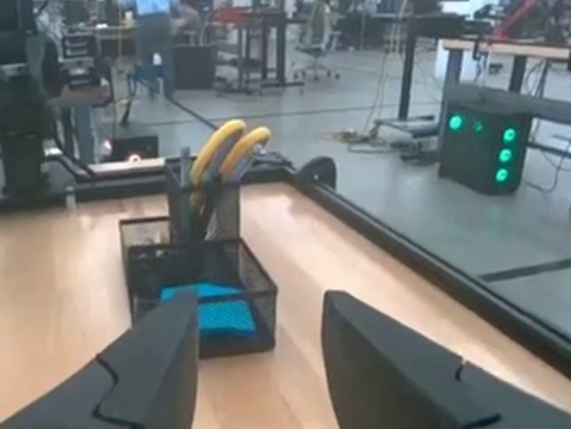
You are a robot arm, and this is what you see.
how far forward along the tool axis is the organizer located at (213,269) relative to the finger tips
358 mm
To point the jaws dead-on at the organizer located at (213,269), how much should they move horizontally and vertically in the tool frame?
left: 7 mm, then down: 145 mm
